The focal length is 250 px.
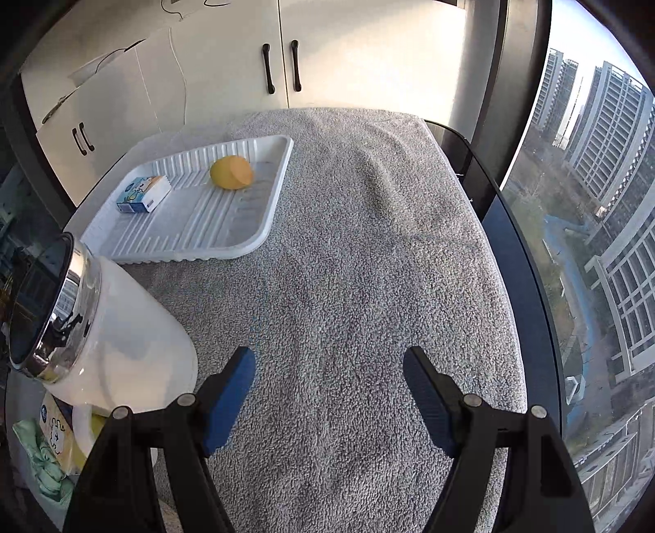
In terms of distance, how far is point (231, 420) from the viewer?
3.07 inches

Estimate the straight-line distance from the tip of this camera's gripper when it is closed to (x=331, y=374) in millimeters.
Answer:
31

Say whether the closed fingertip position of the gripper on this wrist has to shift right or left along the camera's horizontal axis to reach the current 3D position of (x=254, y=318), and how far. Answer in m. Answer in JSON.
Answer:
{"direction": "left", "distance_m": 0.054}

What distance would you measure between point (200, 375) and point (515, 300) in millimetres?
266

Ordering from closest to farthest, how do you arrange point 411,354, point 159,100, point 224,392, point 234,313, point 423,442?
point 224,392, point 411,354, point 423,442, point 234,313, point 159,100

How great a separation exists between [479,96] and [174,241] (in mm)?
635

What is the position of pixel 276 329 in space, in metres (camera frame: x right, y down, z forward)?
(-0.036, 0.031, 0.170)

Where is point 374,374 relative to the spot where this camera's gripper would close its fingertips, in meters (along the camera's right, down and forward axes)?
(0.029, 0.020, 0.022)

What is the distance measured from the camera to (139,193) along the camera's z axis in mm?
232

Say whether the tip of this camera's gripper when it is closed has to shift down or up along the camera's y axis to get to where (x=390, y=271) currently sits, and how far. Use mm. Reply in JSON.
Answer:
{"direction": "up", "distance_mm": 47}

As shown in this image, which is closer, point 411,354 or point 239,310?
point 411,354

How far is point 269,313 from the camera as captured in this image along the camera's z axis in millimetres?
177

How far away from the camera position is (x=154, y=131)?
0.487 m

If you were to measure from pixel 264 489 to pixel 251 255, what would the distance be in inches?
7.01

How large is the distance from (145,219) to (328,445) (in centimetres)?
30.9

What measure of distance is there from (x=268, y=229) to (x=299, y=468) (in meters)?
0.163

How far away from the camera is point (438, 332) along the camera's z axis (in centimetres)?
16.4

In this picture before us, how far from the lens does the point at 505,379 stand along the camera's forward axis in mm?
141

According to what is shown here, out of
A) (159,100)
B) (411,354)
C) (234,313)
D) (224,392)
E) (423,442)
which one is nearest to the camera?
(224,392)

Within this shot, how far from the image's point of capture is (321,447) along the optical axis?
128 mm

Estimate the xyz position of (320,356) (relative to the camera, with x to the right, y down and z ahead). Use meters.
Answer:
(-0.005, 0.046, 0.160)

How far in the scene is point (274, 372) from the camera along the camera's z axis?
15.4 centimetres

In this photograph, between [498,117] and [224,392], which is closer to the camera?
[224,392]

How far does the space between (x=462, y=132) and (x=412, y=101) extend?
0.151m

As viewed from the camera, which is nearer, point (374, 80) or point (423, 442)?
point (423, 442)

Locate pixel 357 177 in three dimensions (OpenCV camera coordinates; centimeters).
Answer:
(3.4, -12.0, 26.1)

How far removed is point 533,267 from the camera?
0.650 ft
